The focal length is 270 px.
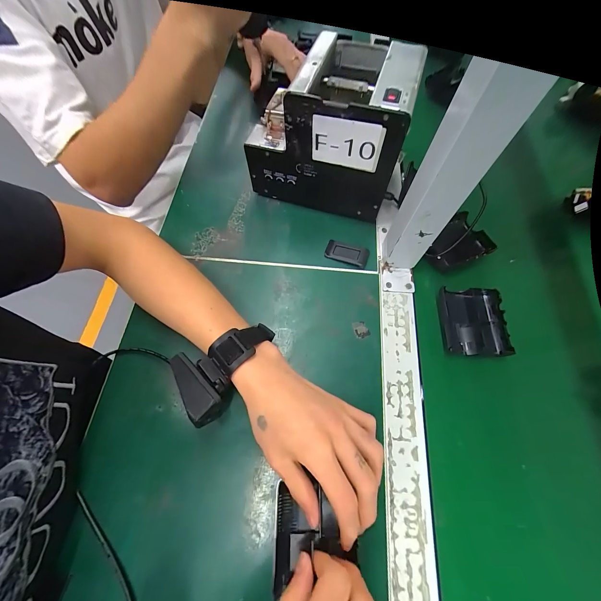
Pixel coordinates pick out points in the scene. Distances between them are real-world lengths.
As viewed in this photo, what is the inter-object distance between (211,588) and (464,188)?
15.62 inches

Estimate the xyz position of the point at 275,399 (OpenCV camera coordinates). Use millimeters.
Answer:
(-22, 86, 236)

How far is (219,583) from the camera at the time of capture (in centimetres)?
22.7

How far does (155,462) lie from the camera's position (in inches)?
10.42

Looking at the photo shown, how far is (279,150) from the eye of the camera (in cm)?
32.4

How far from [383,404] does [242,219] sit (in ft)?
0.976

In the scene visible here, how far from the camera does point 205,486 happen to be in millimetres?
257

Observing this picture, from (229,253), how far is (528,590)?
0.498 metres

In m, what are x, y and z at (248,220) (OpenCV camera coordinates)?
(-0.074, -0.113, 0.381)

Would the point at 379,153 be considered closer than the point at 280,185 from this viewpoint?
Yes

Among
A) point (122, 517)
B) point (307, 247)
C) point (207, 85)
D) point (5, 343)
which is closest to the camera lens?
point (5, 343)

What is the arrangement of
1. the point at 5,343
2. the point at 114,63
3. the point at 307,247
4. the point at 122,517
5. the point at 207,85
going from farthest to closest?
the point at 207,85 → the point at 114,63 → the point at 307,247 → the point at 122,517 → the point at 5,343

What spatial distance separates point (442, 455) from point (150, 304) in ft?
1.184

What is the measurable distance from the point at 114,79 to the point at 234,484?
0.584 m

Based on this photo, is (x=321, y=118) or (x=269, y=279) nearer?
(x=321, y=118)

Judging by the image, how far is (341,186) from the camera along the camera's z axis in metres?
0.339

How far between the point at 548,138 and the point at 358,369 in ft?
1.938

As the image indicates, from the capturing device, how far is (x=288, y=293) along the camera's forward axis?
33.6 cm

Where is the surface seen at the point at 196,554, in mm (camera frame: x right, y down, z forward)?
(-90, 220, 233)

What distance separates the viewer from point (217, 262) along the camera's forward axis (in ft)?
1.163

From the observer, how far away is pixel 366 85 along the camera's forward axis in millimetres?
289

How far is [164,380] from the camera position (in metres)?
0.293

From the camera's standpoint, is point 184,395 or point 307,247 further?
point 307,247
